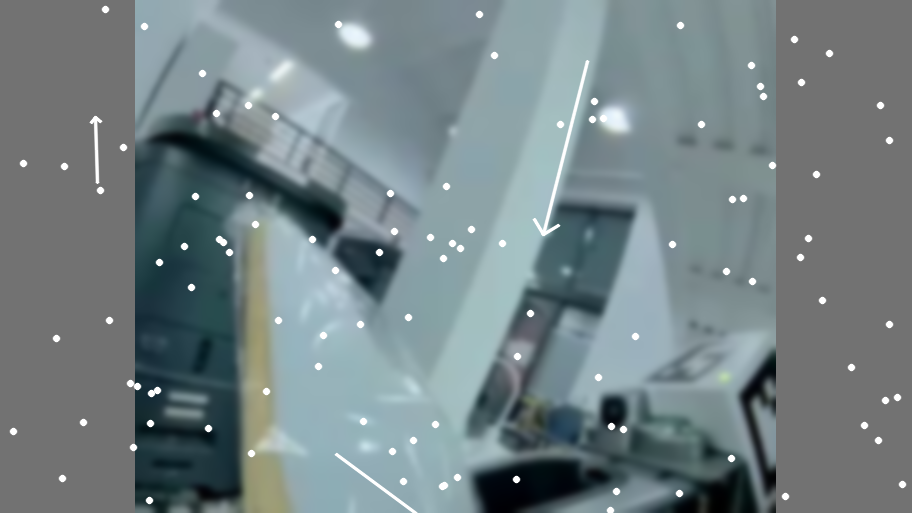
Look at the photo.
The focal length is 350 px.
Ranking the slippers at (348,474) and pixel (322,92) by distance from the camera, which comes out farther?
Pixel (322,92).

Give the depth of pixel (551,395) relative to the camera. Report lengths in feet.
18.6 feet.

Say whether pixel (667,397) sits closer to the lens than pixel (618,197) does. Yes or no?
Yes.

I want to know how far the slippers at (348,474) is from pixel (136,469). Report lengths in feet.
2.9 feet.

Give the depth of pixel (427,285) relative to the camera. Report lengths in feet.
2.7 feet.

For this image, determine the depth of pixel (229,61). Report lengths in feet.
5.4 feet.

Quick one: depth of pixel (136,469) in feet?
1.5 feet.

